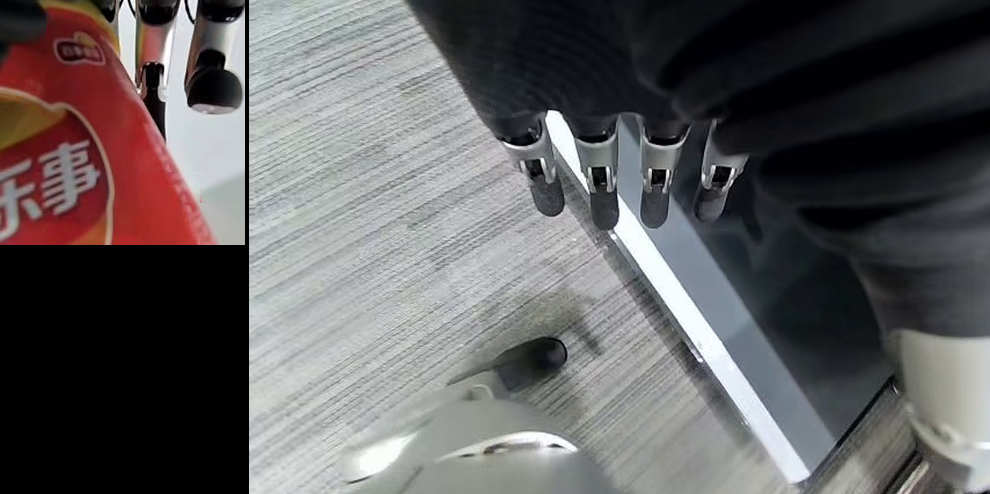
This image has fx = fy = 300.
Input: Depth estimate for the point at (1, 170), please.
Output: Estimated at 64 millimetres.
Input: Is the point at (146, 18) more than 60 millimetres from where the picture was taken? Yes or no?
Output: yes
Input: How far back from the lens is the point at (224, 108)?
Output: About 127 millimetres.
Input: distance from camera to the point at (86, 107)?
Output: Its depth is about 69 millimetres.
